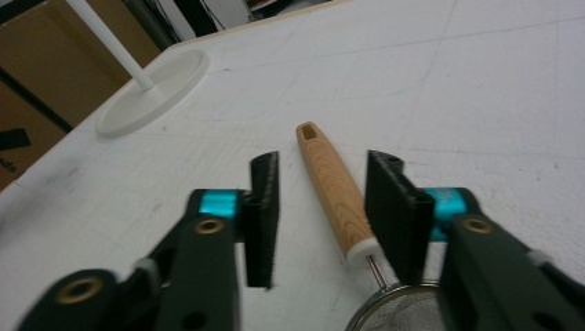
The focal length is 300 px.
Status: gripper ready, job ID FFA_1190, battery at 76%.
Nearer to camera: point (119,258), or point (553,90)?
Point (553,90)

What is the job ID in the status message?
FFA_1190

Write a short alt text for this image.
Black gripper fingers reach toward a wooden-handled strainer on a white tabletop.

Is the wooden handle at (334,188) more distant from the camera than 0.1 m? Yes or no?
Yes

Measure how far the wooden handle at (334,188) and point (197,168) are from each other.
Approximately 0.155 m

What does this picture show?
A black two-fingered gripper is positioned over a wooden-handled mesh strainer lying on a white surface, with a round white base and pole in the background.

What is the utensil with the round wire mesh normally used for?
Straining or sifting food

